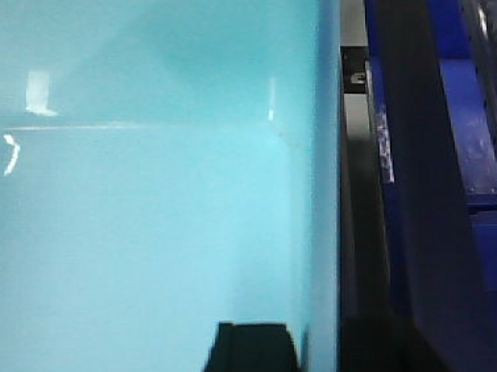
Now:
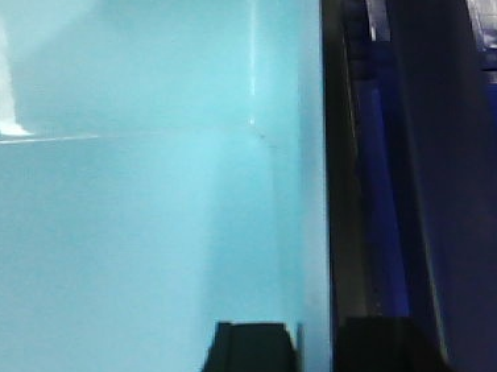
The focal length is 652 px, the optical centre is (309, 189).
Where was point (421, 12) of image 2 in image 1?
[419, 169]
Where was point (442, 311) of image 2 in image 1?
out of view
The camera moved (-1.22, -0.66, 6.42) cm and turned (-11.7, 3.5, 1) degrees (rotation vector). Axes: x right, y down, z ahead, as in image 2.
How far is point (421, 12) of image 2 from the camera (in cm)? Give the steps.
In image 1: (419, 169)
Lens distortion: small
Corrected for the turn = (419, 169) rotated by (11.7, -3.5, -1) degrees = (379, 32)
Parallax in x = 379 - 421 = -42 px
Pixels from centre = 379 - 309 = 70 px
Depth = (focal length · move right - pixels from centre · move ahead) / parallax = (652 · (-1.22) - 70 · 6.42) / (-42) = (-795.44 - 449.4) / (-42) = -1244.84 / (-42) = 29.6 cm
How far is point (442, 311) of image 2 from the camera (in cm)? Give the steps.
In image 1: out of view, so can't triangulate
Depth ≈ 25.0 cm
